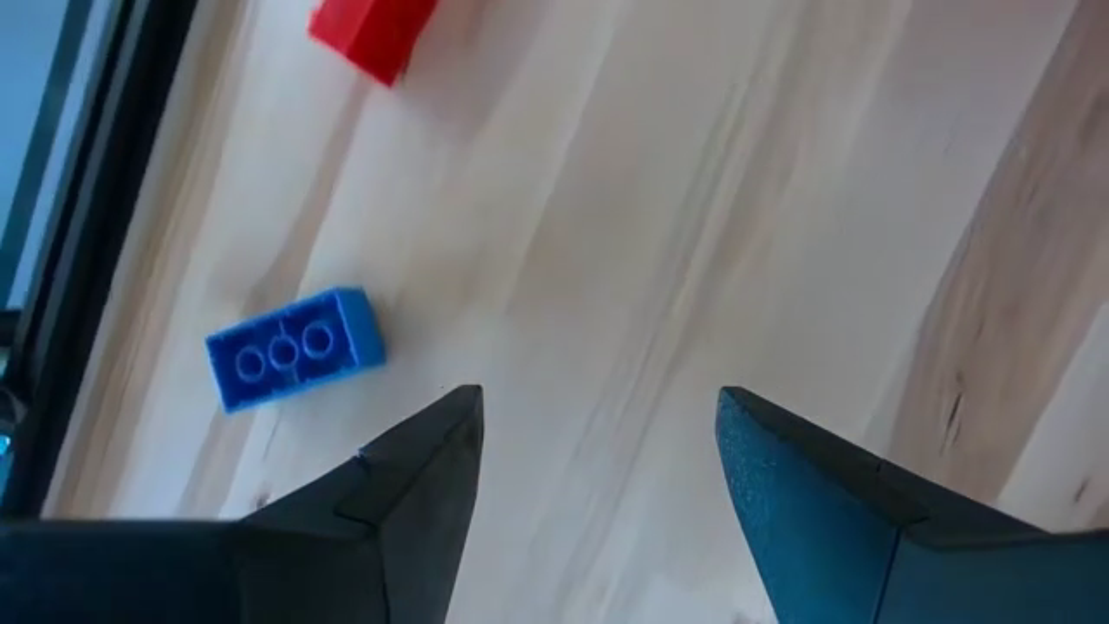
Query: Determine the length of the blue block at (309, 344).
Result: Approximately 6.9 cm.
Query: Looking at the blue block at (309, 344), how wide is it?
Result: Approximately 3.1 cm.
Query: Where along the depth axis is the red block at (371, 28), counting from the camera?
Result: Approximately 19.8 cm.
